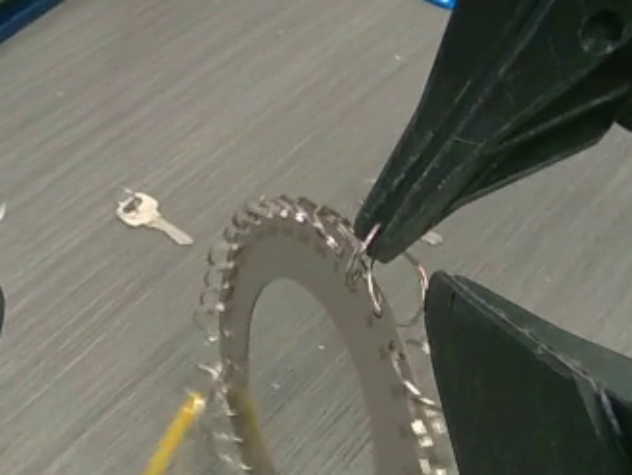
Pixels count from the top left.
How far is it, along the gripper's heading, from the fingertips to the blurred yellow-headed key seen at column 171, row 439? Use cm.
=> 6.6
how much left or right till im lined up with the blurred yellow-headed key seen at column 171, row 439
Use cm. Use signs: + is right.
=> -2.5
